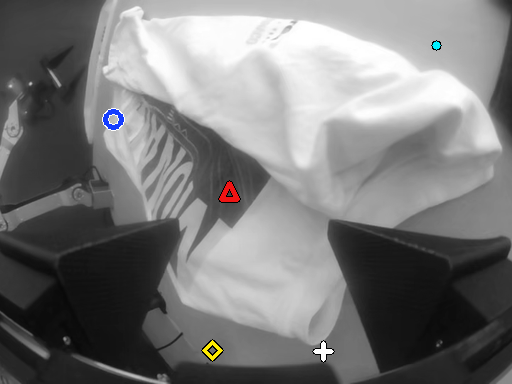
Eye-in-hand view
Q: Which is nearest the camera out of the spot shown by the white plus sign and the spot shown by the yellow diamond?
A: spot shown by the white plus sign
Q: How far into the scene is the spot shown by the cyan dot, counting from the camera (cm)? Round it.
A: 10
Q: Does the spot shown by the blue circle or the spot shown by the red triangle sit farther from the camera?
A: spot shown by the blue circle
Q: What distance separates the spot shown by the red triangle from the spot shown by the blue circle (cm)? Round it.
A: 42
